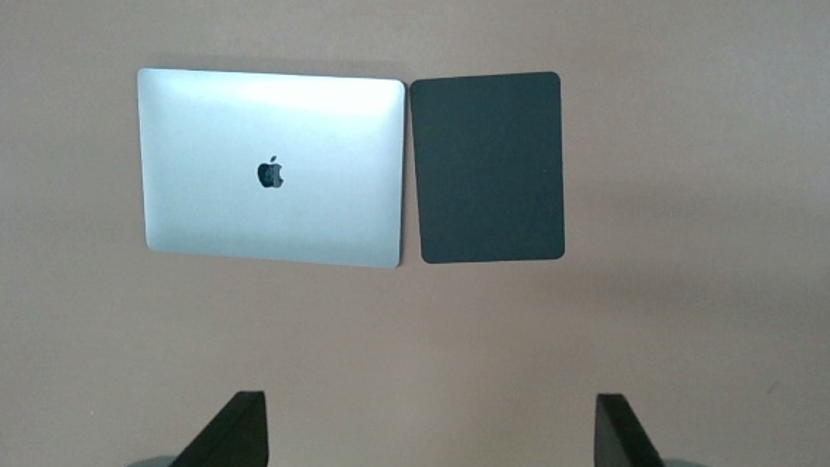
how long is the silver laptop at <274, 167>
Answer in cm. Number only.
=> 30.4
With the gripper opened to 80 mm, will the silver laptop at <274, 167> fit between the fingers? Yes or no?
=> no
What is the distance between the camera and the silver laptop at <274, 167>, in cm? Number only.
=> 63.1
